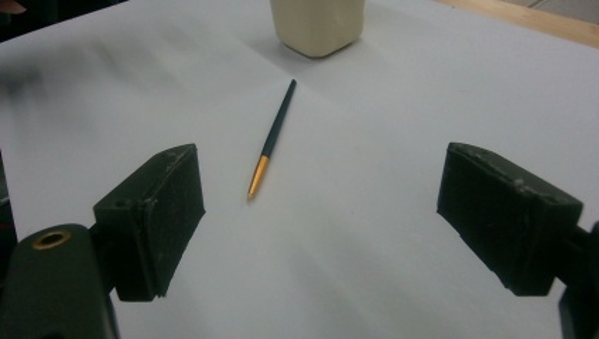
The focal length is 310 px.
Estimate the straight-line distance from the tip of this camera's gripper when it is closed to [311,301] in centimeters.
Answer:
8.6

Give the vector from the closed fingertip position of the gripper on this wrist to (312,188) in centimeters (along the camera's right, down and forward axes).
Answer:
(0.1, 0.7, 10.8)

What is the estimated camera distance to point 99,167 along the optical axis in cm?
25.8

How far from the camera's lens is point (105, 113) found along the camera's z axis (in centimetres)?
30.8

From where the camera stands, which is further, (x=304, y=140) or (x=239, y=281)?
(x=304, y=140)

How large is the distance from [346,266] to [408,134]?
4.84 inches

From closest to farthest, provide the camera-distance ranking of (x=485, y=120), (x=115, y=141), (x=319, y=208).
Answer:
1. (x=319, y=208)
2. (x=485, y=120)
3. (x=115, y=141)

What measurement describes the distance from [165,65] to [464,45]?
1.092 feet

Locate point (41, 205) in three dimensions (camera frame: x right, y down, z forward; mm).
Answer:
(-200, 28, 236)

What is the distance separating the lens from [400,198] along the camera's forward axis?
206 millimetres

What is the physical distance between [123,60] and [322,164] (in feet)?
1.002

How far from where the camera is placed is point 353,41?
352 millimetres

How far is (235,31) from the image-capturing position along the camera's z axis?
1.312 ft

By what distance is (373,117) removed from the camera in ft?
0.861

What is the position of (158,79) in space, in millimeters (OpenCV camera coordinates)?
(-155, -99, 340)

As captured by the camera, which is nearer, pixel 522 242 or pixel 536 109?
pixel 522 242

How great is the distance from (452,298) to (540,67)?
25.2 centimetres

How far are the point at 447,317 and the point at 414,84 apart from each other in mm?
208

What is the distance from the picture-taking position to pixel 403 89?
0.285 metres

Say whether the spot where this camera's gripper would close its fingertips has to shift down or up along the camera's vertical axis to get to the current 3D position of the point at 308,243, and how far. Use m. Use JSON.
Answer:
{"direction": "down", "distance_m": 0.040}

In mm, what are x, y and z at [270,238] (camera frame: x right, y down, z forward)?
(-18, 44, 197)

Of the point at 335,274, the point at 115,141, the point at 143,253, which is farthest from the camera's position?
the point at 115,141

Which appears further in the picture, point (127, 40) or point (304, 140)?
point (127, 40)

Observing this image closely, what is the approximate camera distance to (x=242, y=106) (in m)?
0.293

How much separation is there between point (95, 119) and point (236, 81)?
0.474 feet

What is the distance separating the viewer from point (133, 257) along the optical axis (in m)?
0.068

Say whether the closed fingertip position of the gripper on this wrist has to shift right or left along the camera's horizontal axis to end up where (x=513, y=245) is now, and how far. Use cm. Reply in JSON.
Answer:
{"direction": "right", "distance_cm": 4.3}
